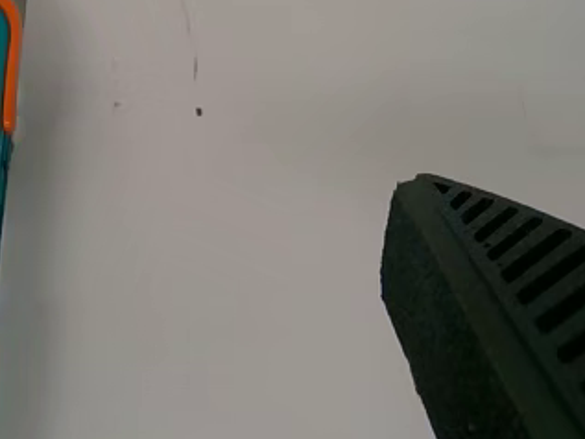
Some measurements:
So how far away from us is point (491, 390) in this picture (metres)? It's 0.085m away.
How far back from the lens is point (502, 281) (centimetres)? Estimated at 9.4cm.
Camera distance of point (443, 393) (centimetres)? About 10.0cm from the camera.
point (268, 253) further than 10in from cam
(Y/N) Y.
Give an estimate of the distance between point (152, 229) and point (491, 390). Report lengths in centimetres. I get 38.9cm.
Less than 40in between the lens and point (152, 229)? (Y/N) Y.
